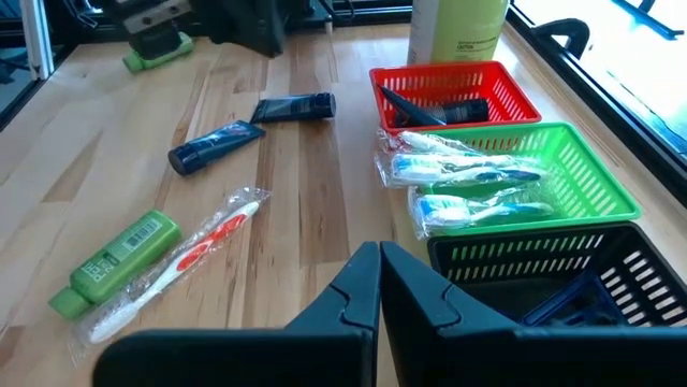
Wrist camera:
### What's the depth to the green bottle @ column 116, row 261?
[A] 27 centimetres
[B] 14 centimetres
A

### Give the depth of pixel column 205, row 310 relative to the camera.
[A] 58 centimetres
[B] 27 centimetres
B

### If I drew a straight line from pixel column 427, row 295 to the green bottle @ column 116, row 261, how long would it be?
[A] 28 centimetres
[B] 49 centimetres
A

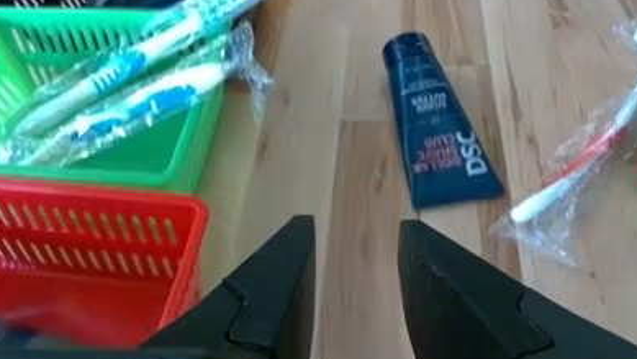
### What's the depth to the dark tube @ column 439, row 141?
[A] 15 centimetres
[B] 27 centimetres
B

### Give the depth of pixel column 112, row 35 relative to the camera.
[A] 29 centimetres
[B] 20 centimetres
A

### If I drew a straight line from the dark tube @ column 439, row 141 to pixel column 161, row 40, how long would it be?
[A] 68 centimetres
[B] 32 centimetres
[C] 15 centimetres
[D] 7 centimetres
C

